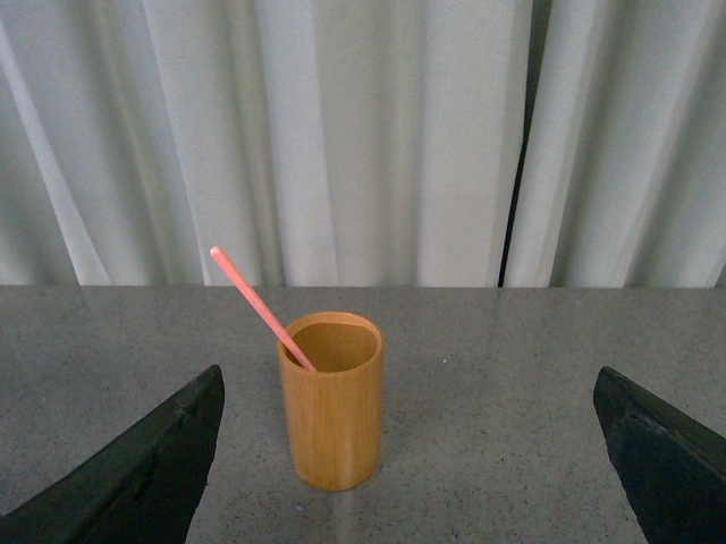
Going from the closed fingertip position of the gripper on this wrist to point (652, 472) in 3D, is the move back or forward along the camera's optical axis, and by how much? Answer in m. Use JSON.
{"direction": "back", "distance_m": 0.019}

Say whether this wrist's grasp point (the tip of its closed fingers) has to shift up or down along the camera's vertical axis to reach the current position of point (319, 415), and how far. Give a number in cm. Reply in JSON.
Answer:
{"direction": "down", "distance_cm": 7.8}

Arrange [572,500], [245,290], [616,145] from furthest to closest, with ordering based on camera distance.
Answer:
[616,145], [572,500], [245,290]

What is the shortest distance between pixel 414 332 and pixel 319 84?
31.3 centimetres

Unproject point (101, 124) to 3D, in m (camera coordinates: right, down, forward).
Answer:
(-0.326, -0.192, 0.557)

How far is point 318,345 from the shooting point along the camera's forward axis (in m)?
0.382

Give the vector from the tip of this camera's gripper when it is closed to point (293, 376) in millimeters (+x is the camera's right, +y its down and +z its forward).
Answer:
(-58, 48, 222)

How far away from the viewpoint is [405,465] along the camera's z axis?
39.7 centimetres

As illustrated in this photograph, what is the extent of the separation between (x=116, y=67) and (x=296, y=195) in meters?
0.271

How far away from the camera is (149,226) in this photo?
0.671m

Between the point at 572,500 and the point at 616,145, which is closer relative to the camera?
the point at 572,500

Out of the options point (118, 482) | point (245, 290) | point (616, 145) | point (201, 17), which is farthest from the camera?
point (616, 145)

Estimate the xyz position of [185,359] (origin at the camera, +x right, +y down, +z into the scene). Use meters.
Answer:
(-0.209, 0.096, 0.527)

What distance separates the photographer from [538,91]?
53.6 cm

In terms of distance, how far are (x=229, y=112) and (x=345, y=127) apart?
14.4cm

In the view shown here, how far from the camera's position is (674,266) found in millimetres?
665

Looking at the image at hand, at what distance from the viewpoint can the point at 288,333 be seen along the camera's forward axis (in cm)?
35.6

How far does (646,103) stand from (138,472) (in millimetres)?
633

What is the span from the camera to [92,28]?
1.703 feet

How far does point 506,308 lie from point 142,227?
0.530 m

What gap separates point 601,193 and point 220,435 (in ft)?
1.818

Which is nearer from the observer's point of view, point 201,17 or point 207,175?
point 201,17

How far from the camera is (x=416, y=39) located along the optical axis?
1.694 feet

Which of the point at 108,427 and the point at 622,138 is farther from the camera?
the point at 622,138

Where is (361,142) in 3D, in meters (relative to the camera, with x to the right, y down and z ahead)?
(-0.003, -0.168, 0.557)

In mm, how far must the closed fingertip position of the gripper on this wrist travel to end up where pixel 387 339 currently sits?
458

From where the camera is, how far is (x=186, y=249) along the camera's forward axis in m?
0.688
